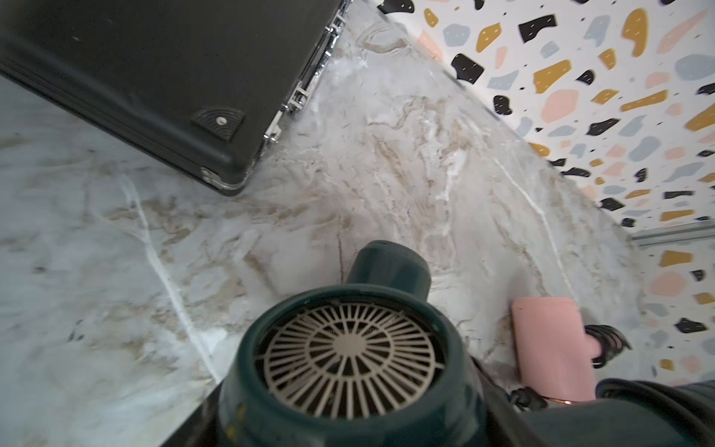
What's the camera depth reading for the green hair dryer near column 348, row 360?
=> About 7.6 centimeters.
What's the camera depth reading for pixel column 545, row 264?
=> About 42.4 centimeters.
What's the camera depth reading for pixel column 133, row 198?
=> About 19.0 centimeters.
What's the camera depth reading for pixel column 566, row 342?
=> About 29.3 centimeters.
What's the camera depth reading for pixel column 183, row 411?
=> About 18.1 centimeters.
